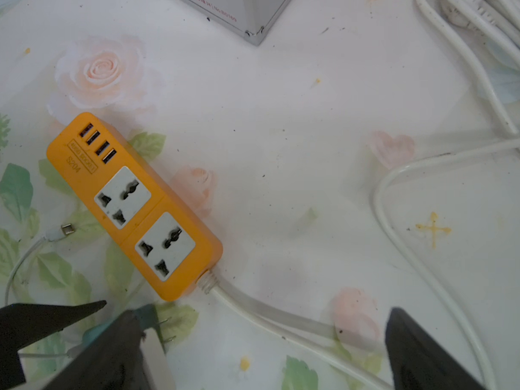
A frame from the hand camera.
**If a pan meant to centre the orange power strip went the right way but far too far, which edge of the view would the orange power strip drift toward, left or right?**
right

**From the viewpoint of someone looking back toward the camera, is the orange power strip on their left or right?**
right

